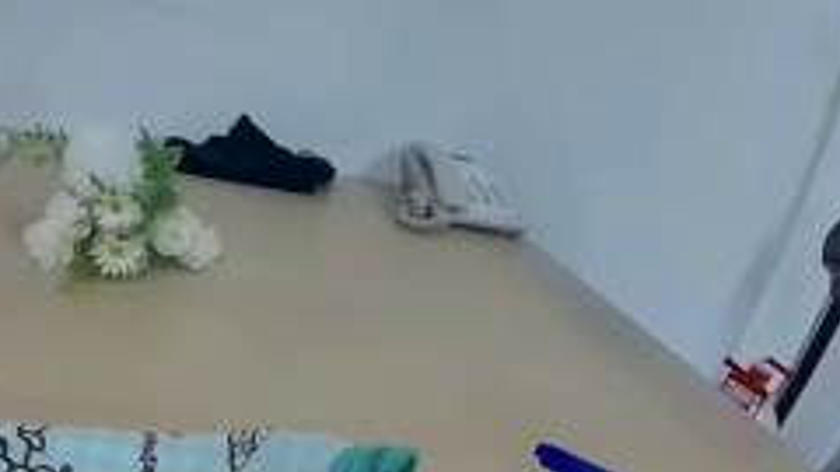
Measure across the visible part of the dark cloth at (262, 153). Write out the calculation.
Physical size ≈ 21.0 cm
Edges: (198, 143), (332, 165)
Apparent size = √((332 - 198)² + (165 - 143)²) = 136 px
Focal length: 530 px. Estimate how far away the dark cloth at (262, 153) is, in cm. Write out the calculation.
Depth = focal length · physical size / apparent size = 530 · 21.0 / 136 = 81.8 cm
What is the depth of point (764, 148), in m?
1.178
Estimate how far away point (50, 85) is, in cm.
73.8
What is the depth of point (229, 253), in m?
0.513
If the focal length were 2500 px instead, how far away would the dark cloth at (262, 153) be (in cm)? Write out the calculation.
Depth = focal length · physical size / apparent size = 2500 · 21.0 / 136 = 386.0 cm
